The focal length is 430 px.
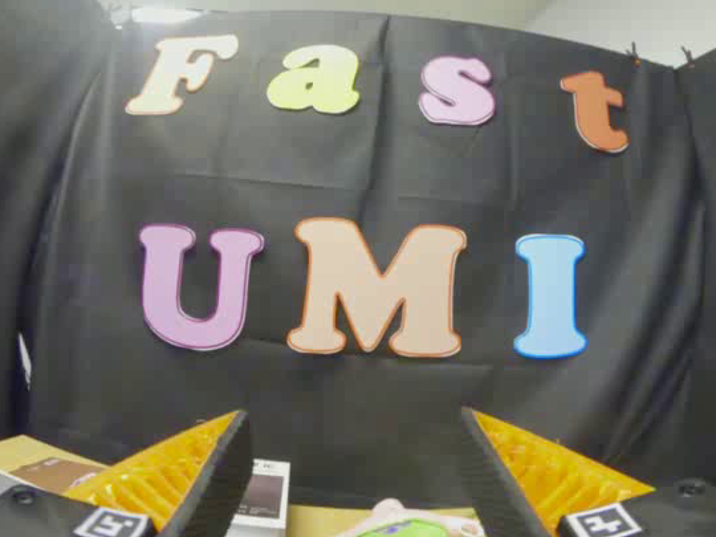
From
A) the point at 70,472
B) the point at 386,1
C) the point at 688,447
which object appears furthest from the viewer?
the point at 386,1

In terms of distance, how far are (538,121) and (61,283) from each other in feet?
4.183

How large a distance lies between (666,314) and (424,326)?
1.986ft

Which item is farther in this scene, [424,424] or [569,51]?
[569,51]

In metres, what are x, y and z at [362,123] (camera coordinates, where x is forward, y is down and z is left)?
(0.965, -0.387, -0.010)

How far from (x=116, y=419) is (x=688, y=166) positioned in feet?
5.369

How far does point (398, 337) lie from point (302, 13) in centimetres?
103.5

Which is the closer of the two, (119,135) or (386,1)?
(119,135)

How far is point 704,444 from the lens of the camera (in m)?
0.703

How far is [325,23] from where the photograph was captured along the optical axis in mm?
1024

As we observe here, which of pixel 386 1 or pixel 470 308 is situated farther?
pixel 386 1

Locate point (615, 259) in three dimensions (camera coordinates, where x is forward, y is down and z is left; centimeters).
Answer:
(89.0, -1.8, -60.1)

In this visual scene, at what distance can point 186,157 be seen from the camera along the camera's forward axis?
97.6 centimetres

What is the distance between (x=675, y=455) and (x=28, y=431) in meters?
1.682

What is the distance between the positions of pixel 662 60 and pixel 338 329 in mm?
1505

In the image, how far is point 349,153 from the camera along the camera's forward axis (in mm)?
956

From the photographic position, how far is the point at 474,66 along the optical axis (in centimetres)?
97.9

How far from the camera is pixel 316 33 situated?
1.018 meters

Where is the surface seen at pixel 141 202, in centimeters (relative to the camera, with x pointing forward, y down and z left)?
(96.2, -18.0, 53.2)

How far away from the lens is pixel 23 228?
0.827 metres

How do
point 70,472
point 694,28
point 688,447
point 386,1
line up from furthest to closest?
1. point 386,1
2. point 694,28
3. point 688,447
4. point 70,472

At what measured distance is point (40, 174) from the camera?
2.817 feet

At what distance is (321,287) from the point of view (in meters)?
0.910
